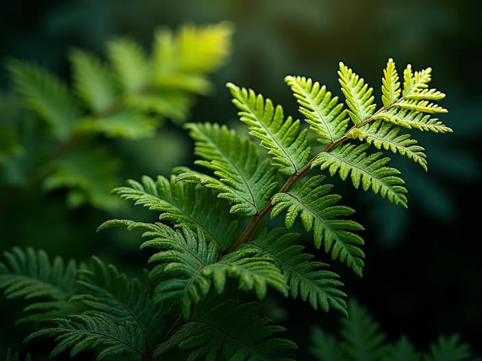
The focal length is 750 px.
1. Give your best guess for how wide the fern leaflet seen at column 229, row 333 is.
The fern leaflet seen at column 229, row 333: about 2.5 centimetres.
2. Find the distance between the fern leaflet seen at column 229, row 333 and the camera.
Approximately 32.5 centimetres.
